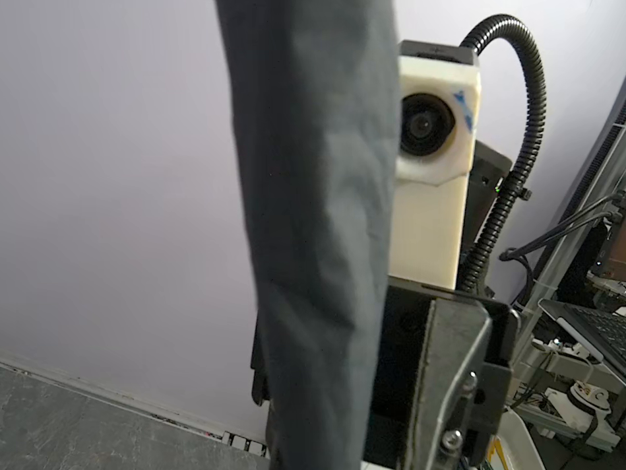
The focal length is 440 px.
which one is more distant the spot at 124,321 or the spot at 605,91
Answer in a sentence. For the spot at 124,321 versus the spot at 605,91, the deeper object is the spot at 124,321.
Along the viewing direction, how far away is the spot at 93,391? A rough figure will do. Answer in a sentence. The spot at 93,391 has a depth from the camera of 28 inches.
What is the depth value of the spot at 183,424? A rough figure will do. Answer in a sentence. Relative to the camera, the spot at 183,424 sits at a depth of 28 inches.
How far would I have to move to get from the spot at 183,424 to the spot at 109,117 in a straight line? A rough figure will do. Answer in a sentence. Going straight from the spot at 183,424 to the spot at 109,117 covers 18 inches.
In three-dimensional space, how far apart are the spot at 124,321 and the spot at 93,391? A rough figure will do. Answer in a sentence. A string stretched from the spot at 124,321 to the spot at 93,391 would measure 5 inches.
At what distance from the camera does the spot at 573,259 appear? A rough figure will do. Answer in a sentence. Relative to the camera, the spot at 573,259 sits at a depth of 26 inches.
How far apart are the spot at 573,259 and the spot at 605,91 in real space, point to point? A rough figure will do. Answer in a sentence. distance from the spot at 573,259 to the spot at 605,91 is roughly 9 inches
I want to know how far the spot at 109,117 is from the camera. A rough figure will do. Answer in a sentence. The distance from the camera to the spot at 109,117 is 26 inches.
